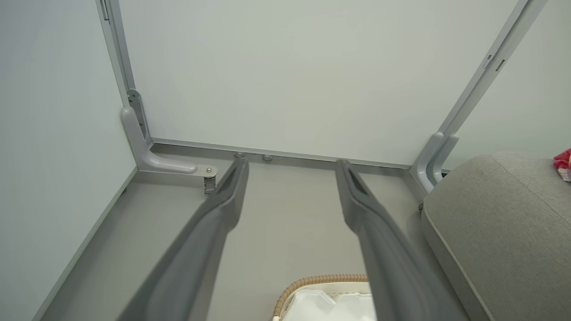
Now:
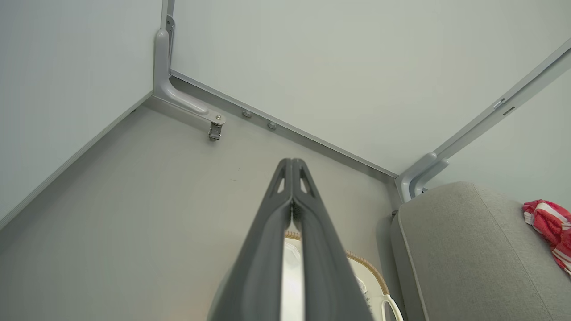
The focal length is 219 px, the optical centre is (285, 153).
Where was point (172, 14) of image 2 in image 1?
[134, 86]
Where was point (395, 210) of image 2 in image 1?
[420, 204]
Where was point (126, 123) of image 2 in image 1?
[121, 205]
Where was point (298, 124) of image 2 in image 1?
[291, 148]
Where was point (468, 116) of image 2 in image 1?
[459, 84]
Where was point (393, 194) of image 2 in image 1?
[413, 186]
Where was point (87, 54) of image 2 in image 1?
[50, 162]
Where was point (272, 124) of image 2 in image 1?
[266, 156]
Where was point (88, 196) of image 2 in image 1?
[98, 296]
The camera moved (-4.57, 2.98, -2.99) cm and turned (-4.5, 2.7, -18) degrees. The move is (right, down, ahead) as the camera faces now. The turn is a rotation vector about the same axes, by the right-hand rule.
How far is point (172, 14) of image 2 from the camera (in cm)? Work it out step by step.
Match in image 1: (134, 86)
Lens distortion: small
With the camera's turn undone = (134, 86) rotated by (4.5, -2.7, 18) degrees = (146, 16)
Disparity in x = 146 - 172 = -26 px
Pixels from centre = 146 - 285 = -139 px
Depth = (focal length * move right - pixels from centre * move ahead) / disparity = (219 * (-4.57) - (-139) * (-2.99)) / (-26) = (-1000.83 - 415.61) / (-26) = -1416.44 / (-26) = 54.5 cm
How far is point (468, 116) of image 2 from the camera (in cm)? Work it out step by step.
Match in image 1: (459, 84)
Lens distortion: too large to triangulate
Estimated depth ≈ 65.7 cm
